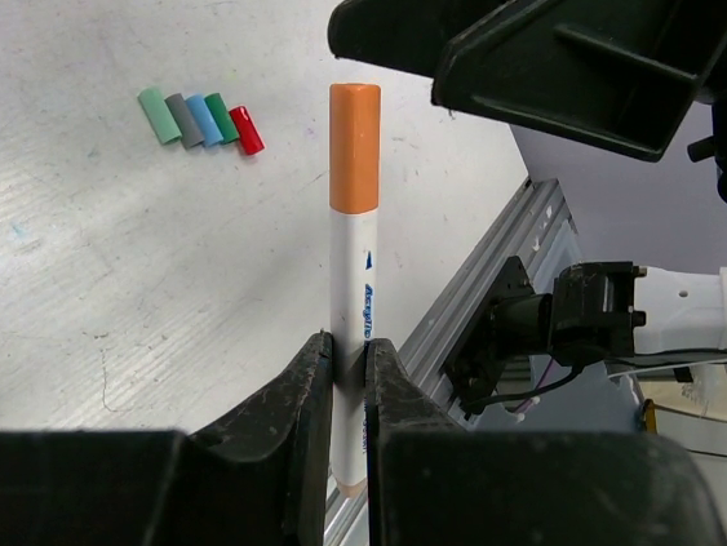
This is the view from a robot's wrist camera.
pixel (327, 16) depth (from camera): 0.425 m
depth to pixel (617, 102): 0.148 m
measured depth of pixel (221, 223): 0.322 m
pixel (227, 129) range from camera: 0.326 m
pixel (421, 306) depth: 0.459 m
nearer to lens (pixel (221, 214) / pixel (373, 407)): Pixel (373, 407)
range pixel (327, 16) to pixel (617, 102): 0.338 m
